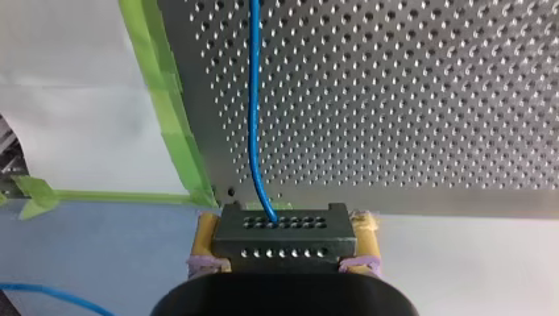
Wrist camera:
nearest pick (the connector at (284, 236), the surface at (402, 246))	connector at (284, 236)
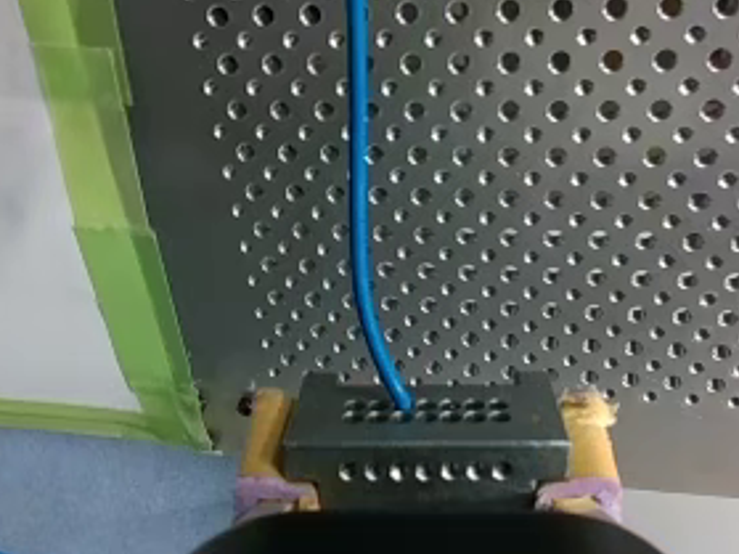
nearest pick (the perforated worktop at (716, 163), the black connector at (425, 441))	black connector
